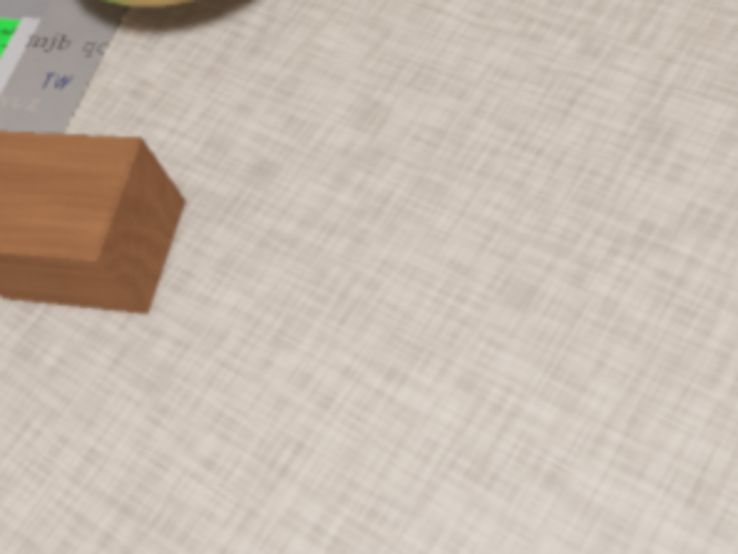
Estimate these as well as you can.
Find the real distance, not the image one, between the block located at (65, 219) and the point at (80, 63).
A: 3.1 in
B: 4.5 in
B
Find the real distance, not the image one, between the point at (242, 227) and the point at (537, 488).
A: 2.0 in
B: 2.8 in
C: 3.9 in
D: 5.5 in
D
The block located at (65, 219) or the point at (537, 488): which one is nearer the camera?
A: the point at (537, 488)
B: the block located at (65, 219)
A
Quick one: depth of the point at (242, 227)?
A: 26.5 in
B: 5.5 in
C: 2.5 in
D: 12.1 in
D
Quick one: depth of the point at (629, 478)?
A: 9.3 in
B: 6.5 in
A
